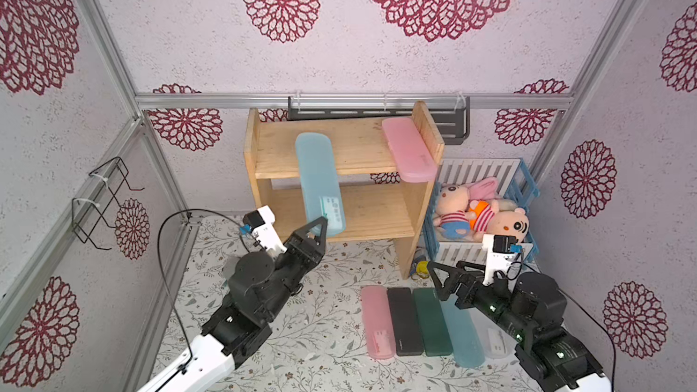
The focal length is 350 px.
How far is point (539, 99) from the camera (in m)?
0.968
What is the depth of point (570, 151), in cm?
100.6
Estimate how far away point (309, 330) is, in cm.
96.0
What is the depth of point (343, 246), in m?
1.150
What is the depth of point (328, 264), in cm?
110.0
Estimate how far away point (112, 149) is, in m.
0.872
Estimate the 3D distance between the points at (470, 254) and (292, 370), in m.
0.614
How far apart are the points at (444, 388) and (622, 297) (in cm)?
47.3
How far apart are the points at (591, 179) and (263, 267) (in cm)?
91.8
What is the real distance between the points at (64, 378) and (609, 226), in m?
1.302
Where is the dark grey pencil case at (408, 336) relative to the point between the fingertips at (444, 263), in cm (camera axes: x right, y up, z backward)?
-2.5, -20.8, -22.5
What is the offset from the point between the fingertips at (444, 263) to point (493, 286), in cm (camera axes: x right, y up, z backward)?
5.5, -3.6, 9.8
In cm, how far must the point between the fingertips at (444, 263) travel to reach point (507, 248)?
13.9
